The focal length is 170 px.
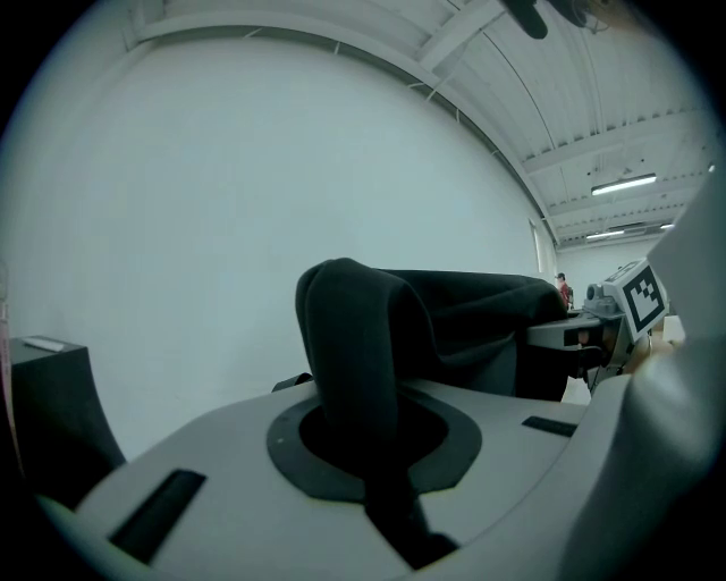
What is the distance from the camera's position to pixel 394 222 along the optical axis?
1.817ft

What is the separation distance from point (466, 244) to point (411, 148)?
0.53m

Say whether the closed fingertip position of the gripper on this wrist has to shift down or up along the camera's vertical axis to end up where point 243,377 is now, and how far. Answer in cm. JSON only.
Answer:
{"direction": "down", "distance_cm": 15.0}

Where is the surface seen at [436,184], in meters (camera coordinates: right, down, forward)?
(0.341, -0.497, 0.689)

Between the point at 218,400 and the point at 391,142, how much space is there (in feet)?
3.44

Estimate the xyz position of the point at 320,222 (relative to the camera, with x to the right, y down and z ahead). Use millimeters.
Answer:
(-116, -183, 438)

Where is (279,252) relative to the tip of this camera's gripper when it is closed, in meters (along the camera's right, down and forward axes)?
(-0.211, -0.146, 0.277)

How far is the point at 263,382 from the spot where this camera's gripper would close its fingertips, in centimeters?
38.1

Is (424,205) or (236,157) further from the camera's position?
(424,205)

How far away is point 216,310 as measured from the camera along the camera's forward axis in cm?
31.1

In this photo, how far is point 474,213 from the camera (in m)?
0.83

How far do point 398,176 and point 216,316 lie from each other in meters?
0.74

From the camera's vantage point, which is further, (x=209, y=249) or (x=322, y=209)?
(x=322, y=209)

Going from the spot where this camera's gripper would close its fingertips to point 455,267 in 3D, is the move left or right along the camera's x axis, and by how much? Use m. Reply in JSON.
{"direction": "right", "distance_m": 0.399}

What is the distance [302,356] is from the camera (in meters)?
0.40

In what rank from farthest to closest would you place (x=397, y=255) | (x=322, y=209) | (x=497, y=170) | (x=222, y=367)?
(x=497, y=170) > (x=397, y=255) > (x=322, y=209) > (x=222, y=367)

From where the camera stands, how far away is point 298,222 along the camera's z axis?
0.41 metres

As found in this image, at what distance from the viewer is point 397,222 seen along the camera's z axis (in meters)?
0.56

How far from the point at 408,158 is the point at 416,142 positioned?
17.1 centimetres

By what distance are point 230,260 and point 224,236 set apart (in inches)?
2.42

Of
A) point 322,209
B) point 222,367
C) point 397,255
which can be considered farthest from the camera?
point 397,255

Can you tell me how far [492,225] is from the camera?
943 mm

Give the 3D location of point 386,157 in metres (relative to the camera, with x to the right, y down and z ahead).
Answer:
(0.090, -0.522, 0.567)

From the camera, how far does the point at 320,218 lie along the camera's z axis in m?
0.44

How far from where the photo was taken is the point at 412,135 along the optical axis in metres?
0.66

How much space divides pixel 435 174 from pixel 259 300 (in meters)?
0.89

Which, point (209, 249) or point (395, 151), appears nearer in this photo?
point (209, 249)
